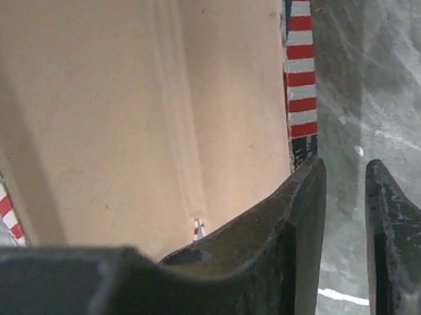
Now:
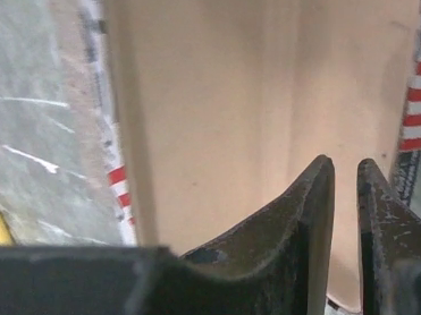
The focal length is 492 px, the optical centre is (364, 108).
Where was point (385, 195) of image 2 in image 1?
on the gripper
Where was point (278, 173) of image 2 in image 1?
[194, 184]
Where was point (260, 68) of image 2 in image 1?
[147, 78]
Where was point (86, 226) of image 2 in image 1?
hidden
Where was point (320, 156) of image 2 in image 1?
moved
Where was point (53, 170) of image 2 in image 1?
out of view
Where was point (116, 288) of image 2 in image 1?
on the gripper
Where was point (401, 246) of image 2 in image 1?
on the gripper
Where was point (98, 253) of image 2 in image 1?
on the gripper
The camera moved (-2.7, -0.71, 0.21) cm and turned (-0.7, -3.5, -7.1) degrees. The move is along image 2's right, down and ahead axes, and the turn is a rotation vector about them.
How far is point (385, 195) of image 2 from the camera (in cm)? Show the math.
Same point in image 1: it moves with the camera, so can't triangulate
Depth by eye ≈ 10.8 cm
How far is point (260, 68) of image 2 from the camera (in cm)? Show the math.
Same point in image 1: (147, 78)
Lens distortion: small
Corrected for the turn = (147, 78) rotated by (0.7, 3.5, 7.1) degrees = (187, 49)
Parallax in x = 187 - 260 = -73 px
Pixels from centre = 187 - 364 = -177 px
Depth = (focal length · move right - pixels from centre · move ahead) / parallax = (492 · (-2.7) - (-177) · 0.21) / (-73) = (-1328.4 - (-37.17)) / (-73) = -1291.23 / (-73) = 17.7 cm
